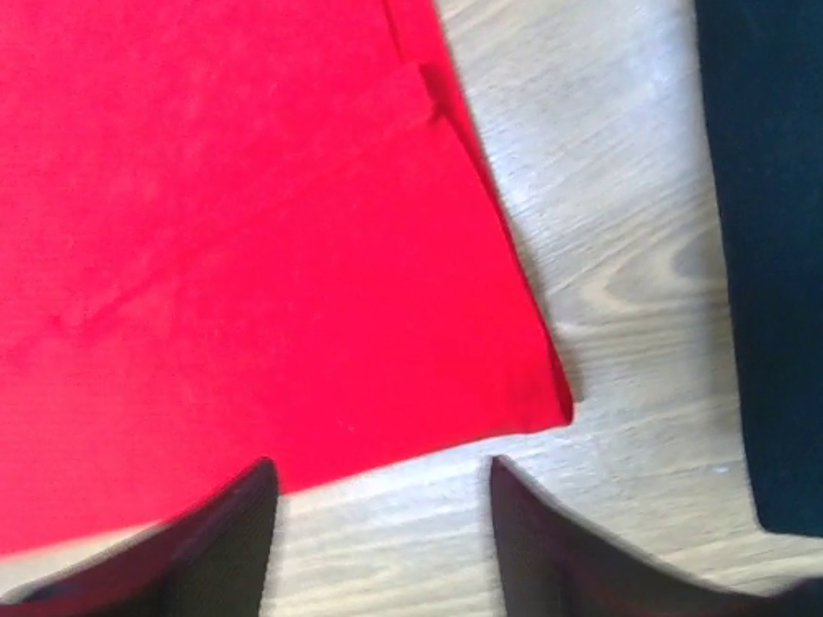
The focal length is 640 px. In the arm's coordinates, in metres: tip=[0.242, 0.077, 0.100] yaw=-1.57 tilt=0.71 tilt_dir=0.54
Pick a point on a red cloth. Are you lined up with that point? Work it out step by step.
Red cloth: pixel (192, 229)
Going straight down, the gripper lands at: (486, 377)
Error right in the image ≈ -0.122 m
Error up in the image ≈ 0.049 m
Image right, in the arm's axes = (cos(yaw), sin(yaw)) = (cos(-1.57), sin(-1.57)) = (0.001, -1.000)
Image up, in the arm's axes = (-sin(yaw), cos(yaw)) = (1.000, 0.001)
Move = error right * image right + error up * image up = -0.122 * (0.001, -1.000) + 0.049 * (1.000, 0.001) = (0.049, 0.122) m
Goal = tip + move = (0.242, 0.077) + (0.049, 0.122) = (0.291, 0.199) m
Distance to move = sqrt(0.049^2 + 0.122^2) = 0.131 m
Lined up (within 0.02 m)? 0.131 >= 0.02, so no
